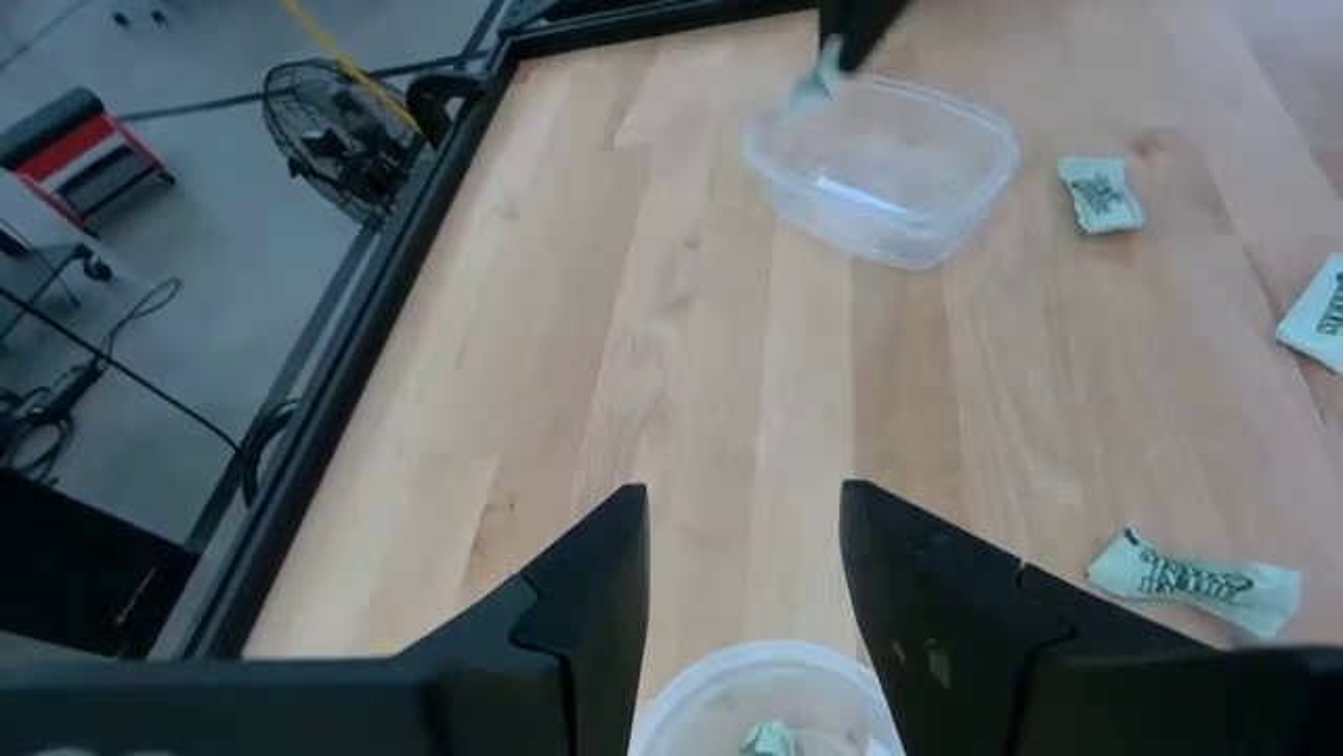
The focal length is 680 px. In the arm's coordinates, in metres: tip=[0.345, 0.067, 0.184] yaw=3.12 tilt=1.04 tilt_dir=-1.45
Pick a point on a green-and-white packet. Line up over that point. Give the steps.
Green-and-white packet: pixel (1247, 595)
Spot straight below the gripper: (821, 742)
Offset right in the image ≈ 0.153 m
Offset up in the image ≈ 0.036 m
Image right, in the arm's axes = (cos(yaw), sin(yaw)) = (cos(3.12), sin(3.12)) = (-1.000, 0.022)
Image up, in the arm's axes = (-sin(yaw), cos(yaw)) = (-0.022, -1.000)
Move = offset right × image right + offset up × image up = 0.153 × (-1.000, 0.022) + 0.036 × (-0.022, -1.000) = (-0.154, -0.033) m
Goal = tip + move = (0.345, 0.067) + (-0.154, -0.033) = (0.191, 0.034) m
Length of the move = √((-0.154)² + (-0.033)²) = 0.157 m
Lined up before moving (within 0.02 m)? 0.157 ≥ 0.02, so no
